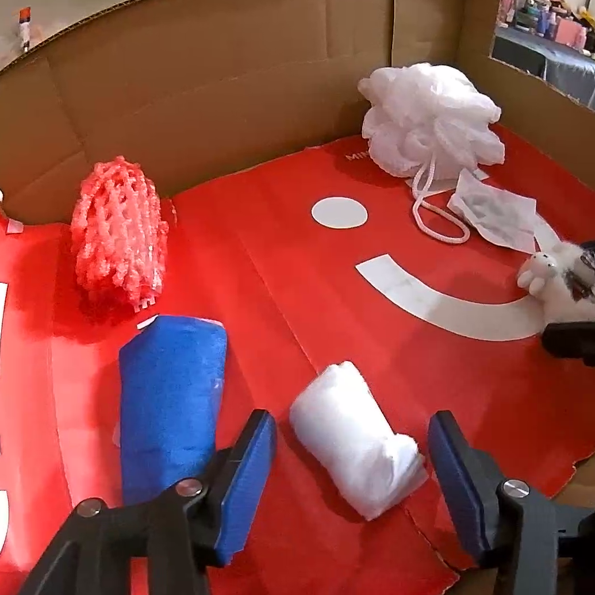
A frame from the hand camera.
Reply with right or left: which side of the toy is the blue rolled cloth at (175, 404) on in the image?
left
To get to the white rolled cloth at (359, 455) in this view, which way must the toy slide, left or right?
left
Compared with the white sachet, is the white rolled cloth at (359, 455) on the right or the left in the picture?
left
